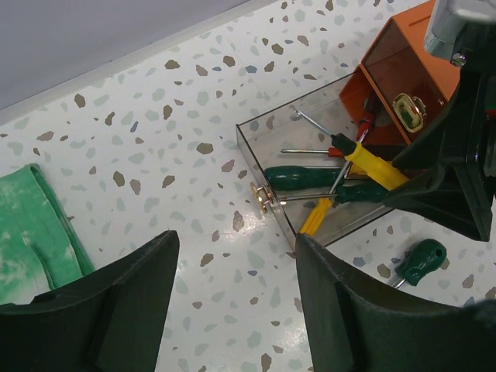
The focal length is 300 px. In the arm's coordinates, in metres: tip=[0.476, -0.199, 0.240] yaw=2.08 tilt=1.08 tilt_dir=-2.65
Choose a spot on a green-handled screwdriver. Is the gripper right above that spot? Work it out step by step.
Green-handled screwdriver: at (298, 177)
Spot straight below the gripper: (238, 252)
Offset right in the picture ≈ 0.070 m
Offset up in the picture ≈ 0.085 m
Picture right, in the arm's axes = (cos(yaw), sin(yaw)) = (cos(2.08), sin(2.08)) = (-0.487, 0.873)
Picture up, in the arm's axes = (-sin(yaw), cos(yaw)) = (-0.873, -0.487)
Move = offset right × picture right + offset up × picture up = 0.070 × (-0.487, 0.873) + 0.085 × (-0.873, -0.487) = (-0.108, 0.020) m
Target = tip + move = (0.476, -0.199) + (-0.108, 0.020) = (0.368, -0.179) m
Distance to move = √((-0.108)² + 0.020²) = 0.110 m
Lined up (within 0.02 m)? 0.110 ≥ 0.02, so no
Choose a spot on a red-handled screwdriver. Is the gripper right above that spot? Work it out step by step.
Red-handled screwdriver: at (364, 124)
Spot straight below the gripper: (238, 252)
Offset right in the picture ≈ 0.156 m
Offset up in the picture ≈ 0.154 m
Picture right, in the arm's axes = (cos(yaw), sin(yaw)) = (cos(2.08), sin(2.08)) = (-0.487, 0.873)
Picture up, in the arm's axes = (-sin(yaw), cos(yaw)) = (-0.873, -0.487)
Move = offset right × picture right + offset up × picture up = 0.156 × (-0.487, 0.873) + 0.154 × (-0.873, -0.487) = (-0.210, 0.061) m
Target = tip + move = (0.476, -0.199) + (-0.210, 0.061) = (0.266, -0.138) m
Distance to move = √((-0.210)² + 0.061²) = 0.219 m
Lined up (within 0.02 m)? 0.219 ≥ 0.02, so no
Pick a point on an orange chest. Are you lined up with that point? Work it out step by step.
Orange chest: at (403, 46)
Spot straight below the gripper: (238, 252)
Offset right in the picture ≈ 0.149 m
Offset up in the picture ≈ 0.179 m
Picture right, in the arm's axes = (cos(yaw), sin(yaw)) = (cos(2.08), sin(2.08)) = (-0.487, 0.873)
Picture up, in the arm's axes = (-sin(yaw), cos(yaw)) = (-0.873, -0.487)
Move = offset right × picture right + offset up × picture up = 0.149 × (-0.487, 0.873) + 0.179 × (-0.873, -0.487) = (-0.229, 0.043) m
Target = tip + move = (0.476, -0.199) + (-0.229, 0.043) = (0.247, -0.156) m
Distance to move = √((-0.229)² + 0.043²) = 0.233 m
Lined up (within 0.02 m)? 0.233 ≥ 0.02, so no
